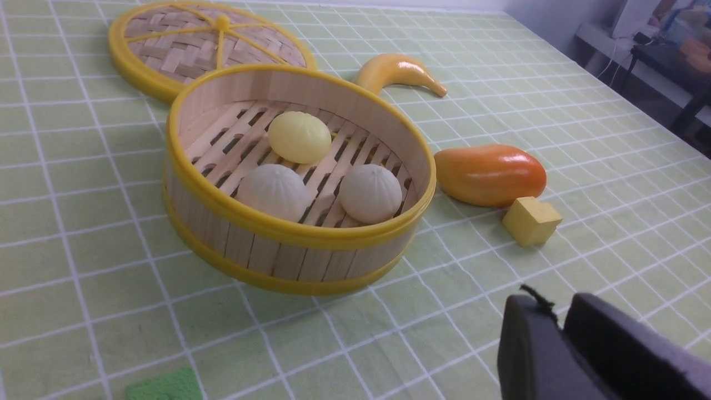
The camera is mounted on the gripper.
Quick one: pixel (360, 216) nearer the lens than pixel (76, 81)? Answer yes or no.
yes

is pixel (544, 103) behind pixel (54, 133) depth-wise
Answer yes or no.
yes

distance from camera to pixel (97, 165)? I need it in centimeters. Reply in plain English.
Seen from the camera, pixel (97, 165) lies at a depth of 40.0 cm.

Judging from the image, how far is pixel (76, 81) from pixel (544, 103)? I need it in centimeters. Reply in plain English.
distance from pixel (76, 81) to pixel (544, 103) is roughly 65.7 cm

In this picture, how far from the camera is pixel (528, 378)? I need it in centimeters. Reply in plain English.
Pixel (528, 378) sits 8.7 cm from the camera.

